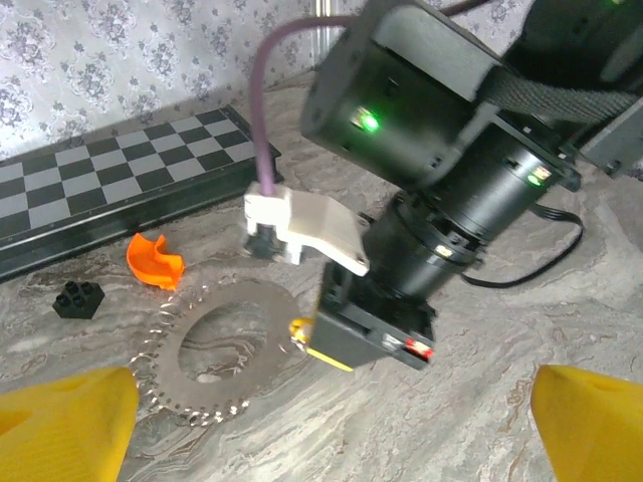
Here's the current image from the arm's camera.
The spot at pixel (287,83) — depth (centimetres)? 80.4 centimetres.
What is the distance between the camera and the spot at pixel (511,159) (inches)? 6.8 inches.
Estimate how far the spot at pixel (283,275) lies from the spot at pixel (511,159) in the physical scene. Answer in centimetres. 29.1 centimetres.
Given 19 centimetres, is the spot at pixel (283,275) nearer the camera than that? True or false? False.
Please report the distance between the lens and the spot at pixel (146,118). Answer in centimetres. 65.5 centimetres.
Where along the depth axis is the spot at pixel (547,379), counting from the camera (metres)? 0.088 metres.
